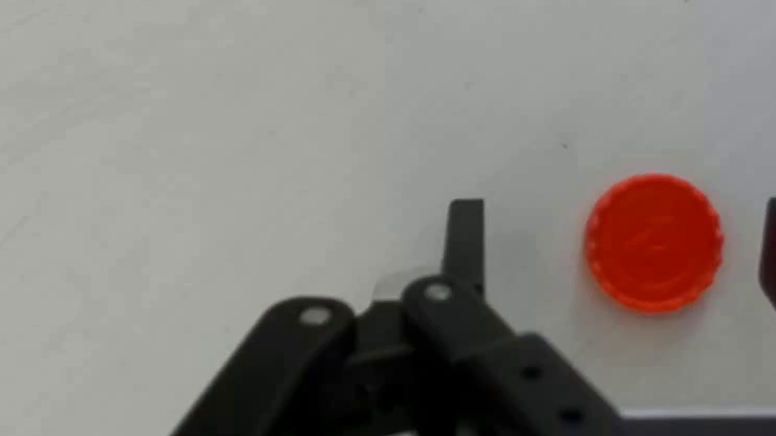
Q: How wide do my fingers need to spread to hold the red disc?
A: roughly 3.3cm
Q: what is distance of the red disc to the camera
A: roughly 17.8cm
